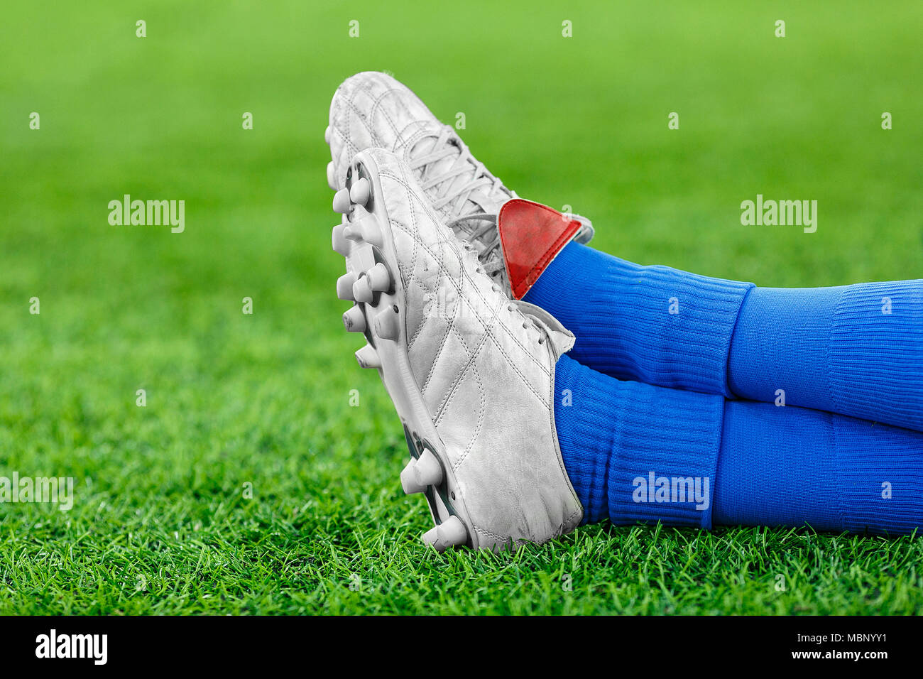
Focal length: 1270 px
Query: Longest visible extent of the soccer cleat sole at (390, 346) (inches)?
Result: 9.9
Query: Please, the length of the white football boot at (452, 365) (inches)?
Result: 10.5
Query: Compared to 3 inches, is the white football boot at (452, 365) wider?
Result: yep
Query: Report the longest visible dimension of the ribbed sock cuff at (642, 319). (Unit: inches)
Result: 5.4
